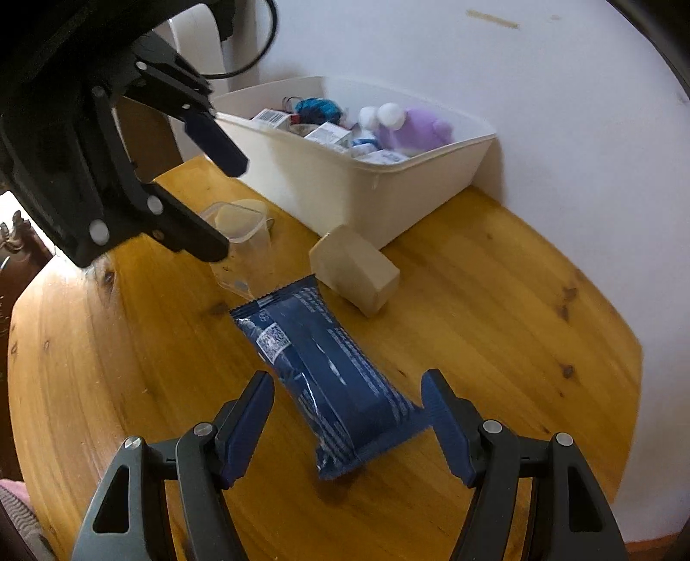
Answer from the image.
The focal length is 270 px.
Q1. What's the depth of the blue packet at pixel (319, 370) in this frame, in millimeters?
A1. 131 millimeters

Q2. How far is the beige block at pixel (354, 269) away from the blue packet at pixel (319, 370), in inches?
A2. 2.5 inches

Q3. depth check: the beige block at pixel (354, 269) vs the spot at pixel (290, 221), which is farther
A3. the spot at pixel (290, 221)

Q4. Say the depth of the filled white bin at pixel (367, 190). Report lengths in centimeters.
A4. 14.8 centimeters

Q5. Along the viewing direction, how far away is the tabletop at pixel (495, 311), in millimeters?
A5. 180 millimeters

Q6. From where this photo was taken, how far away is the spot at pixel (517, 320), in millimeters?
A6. 177 millimeters

